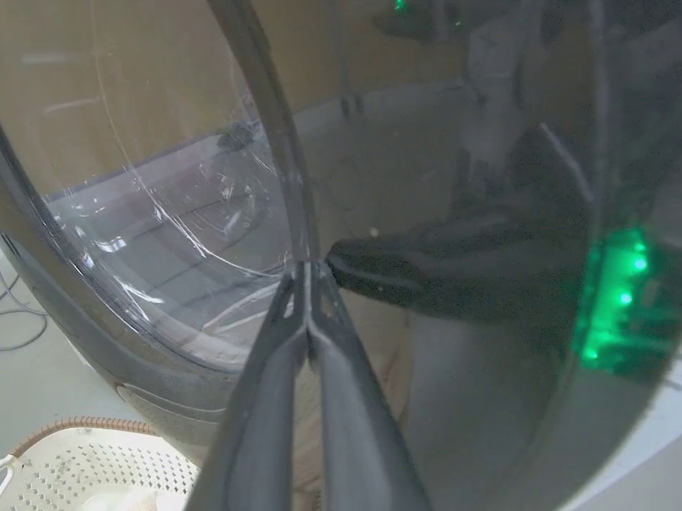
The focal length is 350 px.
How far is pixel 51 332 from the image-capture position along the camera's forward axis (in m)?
0.652

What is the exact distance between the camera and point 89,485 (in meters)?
0.436

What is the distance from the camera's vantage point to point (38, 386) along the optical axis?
55.9cm

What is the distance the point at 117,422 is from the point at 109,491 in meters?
0.149

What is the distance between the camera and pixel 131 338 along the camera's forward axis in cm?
28.2

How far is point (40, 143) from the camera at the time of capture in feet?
0.862

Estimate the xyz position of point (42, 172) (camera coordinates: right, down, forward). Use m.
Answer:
(-0.264, -0.074, 0.276)

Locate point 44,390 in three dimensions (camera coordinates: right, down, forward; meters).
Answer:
(-0.528, 0.243, 0.555)

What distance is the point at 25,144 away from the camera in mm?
261

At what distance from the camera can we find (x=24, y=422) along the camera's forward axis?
0.509m

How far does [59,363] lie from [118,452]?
0.311m

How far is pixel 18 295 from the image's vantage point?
71.5 centimetres

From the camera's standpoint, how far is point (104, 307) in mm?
292

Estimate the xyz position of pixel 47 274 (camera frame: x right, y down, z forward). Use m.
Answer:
(-0.273, 0.018, 0.291)
